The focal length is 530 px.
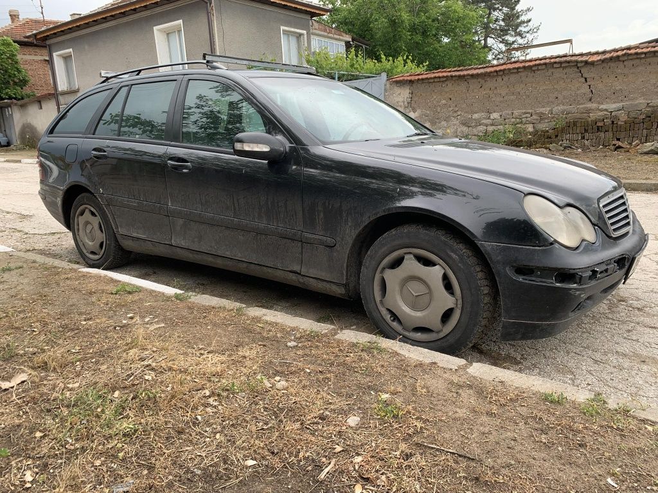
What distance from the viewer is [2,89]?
28156mm

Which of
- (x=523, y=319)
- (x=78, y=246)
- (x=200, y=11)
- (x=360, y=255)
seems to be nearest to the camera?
(x=523, y=319)

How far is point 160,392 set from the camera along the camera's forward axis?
2.32 metres

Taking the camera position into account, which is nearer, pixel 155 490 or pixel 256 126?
pixel 155 490

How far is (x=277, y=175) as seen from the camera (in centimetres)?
347

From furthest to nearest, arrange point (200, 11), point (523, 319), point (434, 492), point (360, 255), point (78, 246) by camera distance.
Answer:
point (200, 11) → point (78, 246) → point (360, 255) → point (523, 319) → point (434, 492)

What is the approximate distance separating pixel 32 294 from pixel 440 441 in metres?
3.12

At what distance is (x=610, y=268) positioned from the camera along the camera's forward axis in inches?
111

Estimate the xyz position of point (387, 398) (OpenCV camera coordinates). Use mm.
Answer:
(250, 657, 2287)

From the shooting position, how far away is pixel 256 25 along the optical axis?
17891mm

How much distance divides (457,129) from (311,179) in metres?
12.7

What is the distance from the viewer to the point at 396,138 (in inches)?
149

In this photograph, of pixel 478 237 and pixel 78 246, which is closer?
pixel 478 237

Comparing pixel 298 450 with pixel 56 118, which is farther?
pixel 56 118

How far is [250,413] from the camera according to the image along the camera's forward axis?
7.18ft

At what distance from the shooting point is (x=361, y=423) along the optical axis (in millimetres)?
2119

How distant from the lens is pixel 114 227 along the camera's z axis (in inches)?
184

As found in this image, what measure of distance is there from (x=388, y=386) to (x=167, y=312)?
1670 mm

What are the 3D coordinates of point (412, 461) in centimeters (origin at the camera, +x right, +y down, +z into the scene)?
(29, 76, 188)

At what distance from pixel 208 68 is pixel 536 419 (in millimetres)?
3486

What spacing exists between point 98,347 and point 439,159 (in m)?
2.17

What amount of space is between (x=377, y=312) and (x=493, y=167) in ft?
3.53

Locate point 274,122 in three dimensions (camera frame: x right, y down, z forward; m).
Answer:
(-0.37, -0.83, 3.56)
